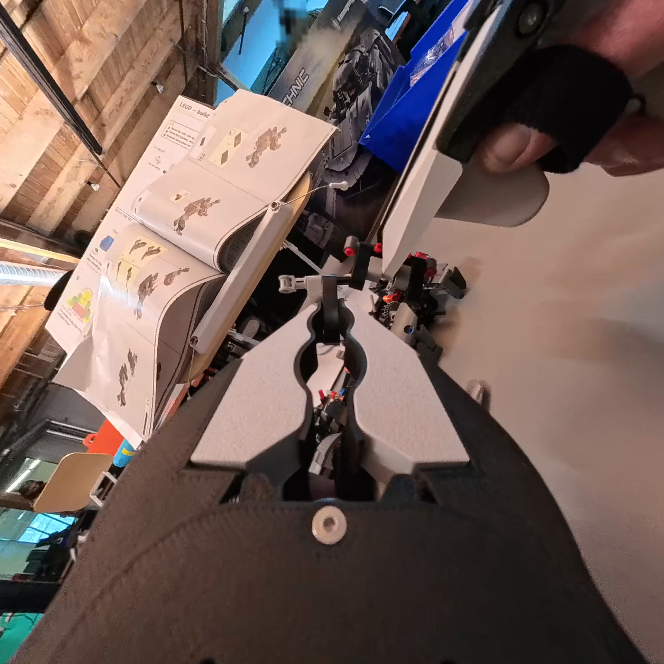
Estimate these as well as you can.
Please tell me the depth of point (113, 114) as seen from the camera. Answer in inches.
roughly 163.7 inches
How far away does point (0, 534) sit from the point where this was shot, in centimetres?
roughly 486.3 centimetres
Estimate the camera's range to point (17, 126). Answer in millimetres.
roughly 3045 millimetres
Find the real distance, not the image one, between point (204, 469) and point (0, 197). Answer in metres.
roughly 5.051 metres
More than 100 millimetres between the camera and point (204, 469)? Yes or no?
no
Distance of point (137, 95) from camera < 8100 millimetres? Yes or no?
yes
